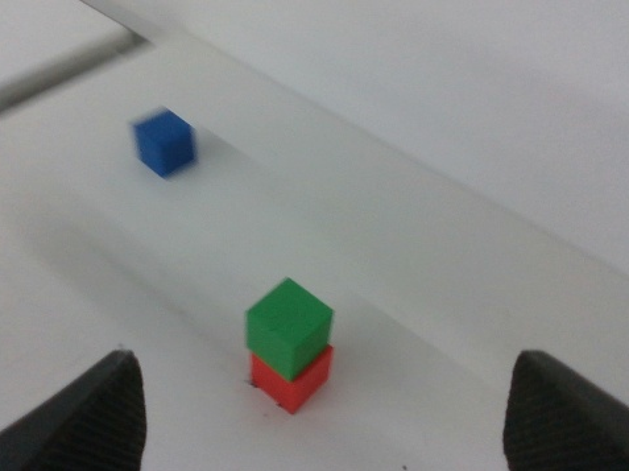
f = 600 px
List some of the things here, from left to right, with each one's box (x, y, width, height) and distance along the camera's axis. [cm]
- blue cube: [133, 110, 62, 68], 66.1 cm
- green cube: [247, 278, 85, 103], 45.2 cm
- red cube: [251, 346, 83, 68], 49.7 cm

